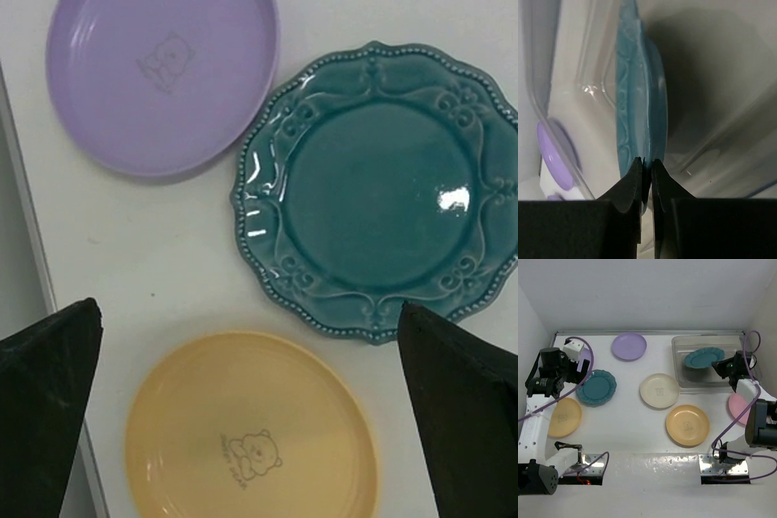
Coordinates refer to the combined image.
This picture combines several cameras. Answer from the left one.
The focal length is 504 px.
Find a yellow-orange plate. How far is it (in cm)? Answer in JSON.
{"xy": [249, 445], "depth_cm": 38.6}
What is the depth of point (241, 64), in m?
0.384
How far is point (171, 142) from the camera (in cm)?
40.1
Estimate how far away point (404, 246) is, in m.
0.354
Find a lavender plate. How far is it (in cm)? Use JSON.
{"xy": [163, 58], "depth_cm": 40.3}
